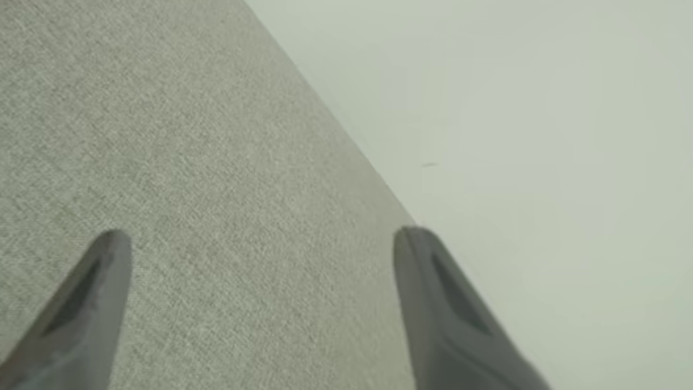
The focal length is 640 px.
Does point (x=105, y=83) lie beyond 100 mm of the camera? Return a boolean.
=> True
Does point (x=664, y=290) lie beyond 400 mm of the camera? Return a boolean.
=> True
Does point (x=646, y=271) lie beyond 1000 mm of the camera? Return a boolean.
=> False
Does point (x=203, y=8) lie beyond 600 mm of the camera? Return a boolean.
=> False
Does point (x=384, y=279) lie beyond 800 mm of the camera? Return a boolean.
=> False
